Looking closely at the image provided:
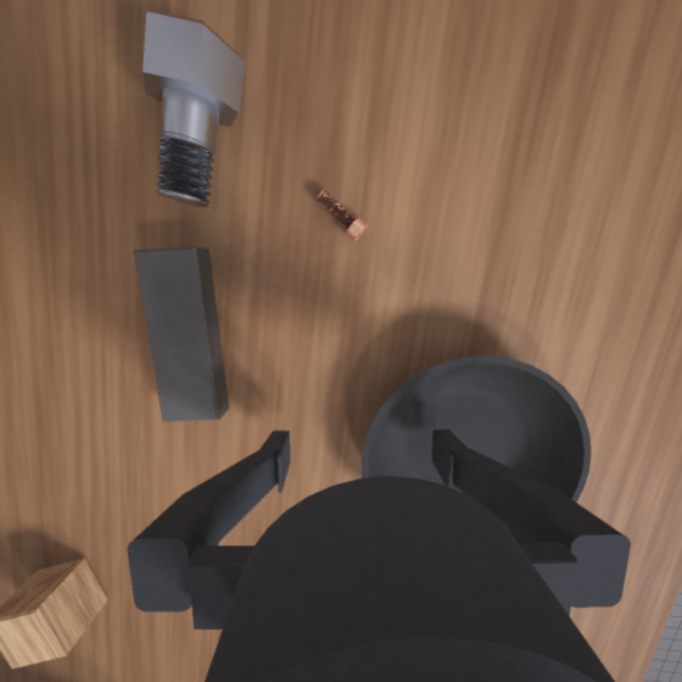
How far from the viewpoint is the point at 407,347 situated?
0.153 metres

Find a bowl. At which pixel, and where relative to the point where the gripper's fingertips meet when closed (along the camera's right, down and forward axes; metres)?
(487,420), offset (0.063, -0.009, 0.010)

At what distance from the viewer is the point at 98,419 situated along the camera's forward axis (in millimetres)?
163

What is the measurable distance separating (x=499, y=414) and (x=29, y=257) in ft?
0.773

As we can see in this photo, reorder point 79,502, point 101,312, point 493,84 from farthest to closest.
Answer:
point 79,502 → point 101,312 → point 493,84

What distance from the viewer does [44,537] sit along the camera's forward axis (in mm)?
178

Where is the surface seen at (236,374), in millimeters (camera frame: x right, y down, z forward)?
(-52, 17, 157)

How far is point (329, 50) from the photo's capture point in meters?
0.129

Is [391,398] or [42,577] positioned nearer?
[391,398]

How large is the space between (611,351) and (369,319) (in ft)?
0.386

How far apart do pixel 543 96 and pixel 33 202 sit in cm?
22.7

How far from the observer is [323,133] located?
135 mm

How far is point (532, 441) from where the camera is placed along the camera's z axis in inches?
6.08

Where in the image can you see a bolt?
(342,216)

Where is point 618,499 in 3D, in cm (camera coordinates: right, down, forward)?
(14.7, 8.4, 16.8)

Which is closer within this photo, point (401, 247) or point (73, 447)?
point (401, 247)

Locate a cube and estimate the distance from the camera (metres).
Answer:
(49,613), 0.156 metres

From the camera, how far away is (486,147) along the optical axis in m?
0.135

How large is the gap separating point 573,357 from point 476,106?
12.1cm

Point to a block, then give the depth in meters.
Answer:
[183,333], 0.138 meters

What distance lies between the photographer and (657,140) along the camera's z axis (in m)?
0.134
